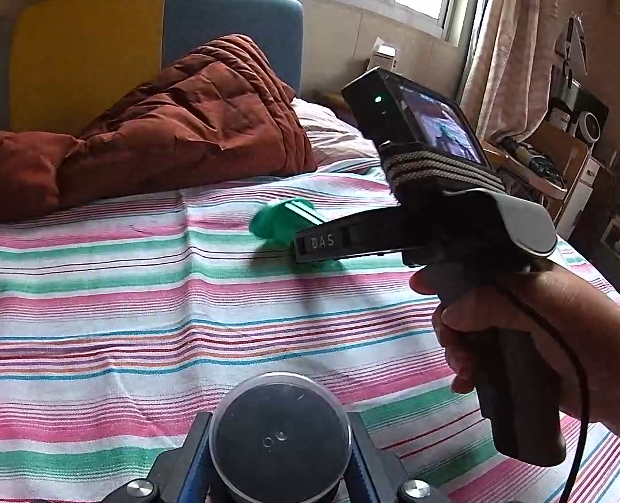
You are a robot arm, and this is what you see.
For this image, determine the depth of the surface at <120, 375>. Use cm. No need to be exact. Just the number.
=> 16
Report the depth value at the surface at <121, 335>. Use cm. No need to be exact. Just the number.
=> 18
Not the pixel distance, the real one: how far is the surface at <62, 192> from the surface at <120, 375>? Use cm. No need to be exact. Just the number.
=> 22
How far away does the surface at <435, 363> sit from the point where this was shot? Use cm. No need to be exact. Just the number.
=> 22
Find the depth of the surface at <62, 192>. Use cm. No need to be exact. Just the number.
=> 27
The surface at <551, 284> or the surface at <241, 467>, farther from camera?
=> surface at <551, 284>
